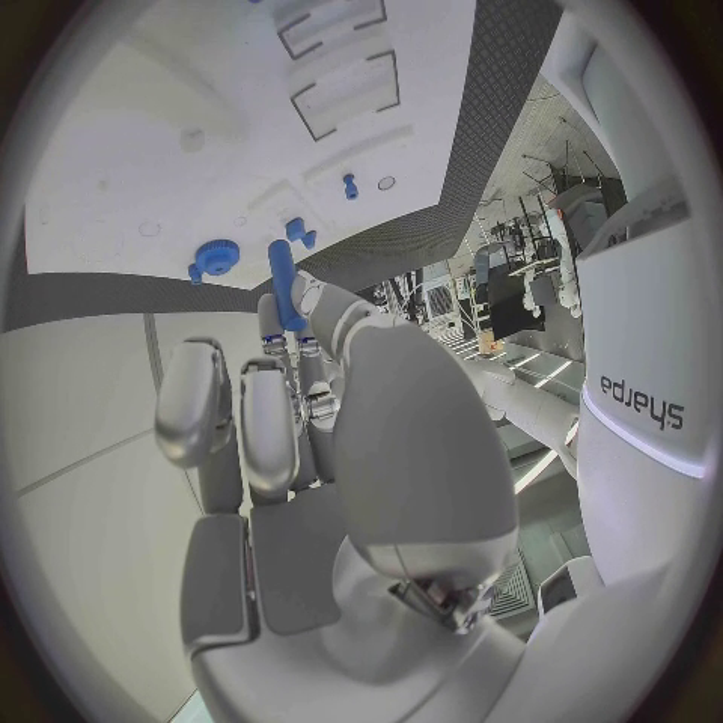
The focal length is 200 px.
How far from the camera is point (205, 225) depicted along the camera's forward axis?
167mm

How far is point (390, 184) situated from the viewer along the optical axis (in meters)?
0.201

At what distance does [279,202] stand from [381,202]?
12.9 cm

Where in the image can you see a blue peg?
[282, 267]

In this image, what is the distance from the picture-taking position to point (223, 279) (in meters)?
0.298

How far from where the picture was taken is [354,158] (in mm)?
156

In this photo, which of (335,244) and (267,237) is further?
(335,244)

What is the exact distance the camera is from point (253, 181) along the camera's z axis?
0.477 ft

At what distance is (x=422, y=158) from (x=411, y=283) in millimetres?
657

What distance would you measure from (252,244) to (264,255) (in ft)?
0.130

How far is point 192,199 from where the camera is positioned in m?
0.128

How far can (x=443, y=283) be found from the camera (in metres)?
2.469

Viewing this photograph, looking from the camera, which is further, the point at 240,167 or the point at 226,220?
the point at 226,220

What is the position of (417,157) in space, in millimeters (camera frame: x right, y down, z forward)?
(66, -170, 166)

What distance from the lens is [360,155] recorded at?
0.502 feet

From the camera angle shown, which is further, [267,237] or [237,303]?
[237,303]

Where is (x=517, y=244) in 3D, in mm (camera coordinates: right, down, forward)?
(1765, -1013, 1655)

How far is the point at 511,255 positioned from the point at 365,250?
223.2cm
